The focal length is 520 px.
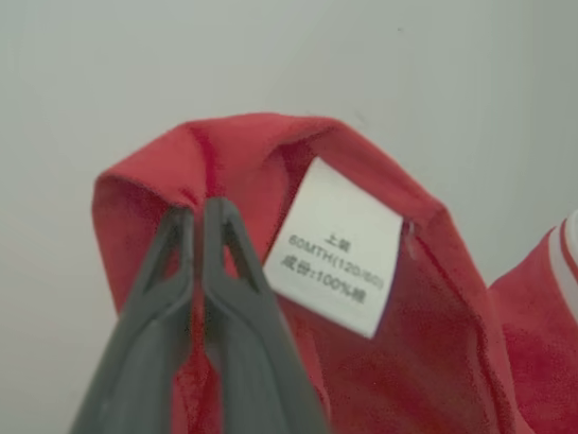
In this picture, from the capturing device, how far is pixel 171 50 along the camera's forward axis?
40.0cm

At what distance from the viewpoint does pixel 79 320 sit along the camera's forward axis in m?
0.372

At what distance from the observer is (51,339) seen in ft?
1.190

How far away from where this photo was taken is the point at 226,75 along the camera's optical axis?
1.436 feet

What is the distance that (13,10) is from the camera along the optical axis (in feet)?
0.988

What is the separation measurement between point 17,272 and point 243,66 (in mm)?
252

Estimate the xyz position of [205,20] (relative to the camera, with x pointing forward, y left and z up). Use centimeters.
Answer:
(41.5, 7.0, 16.5)

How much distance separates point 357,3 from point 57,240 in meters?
0.360

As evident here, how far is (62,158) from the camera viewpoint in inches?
13.58

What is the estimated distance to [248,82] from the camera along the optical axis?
17.84 inches

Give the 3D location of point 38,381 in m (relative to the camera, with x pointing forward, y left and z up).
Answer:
(0.364, 0.182, -0.122)

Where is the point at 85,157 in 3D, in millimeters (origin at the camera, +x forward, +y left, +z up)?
(358, 149, 43)

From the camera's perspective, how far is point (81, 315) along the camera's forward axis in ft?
1.220

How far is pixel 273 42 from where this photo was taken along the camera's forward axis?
0.460 metres
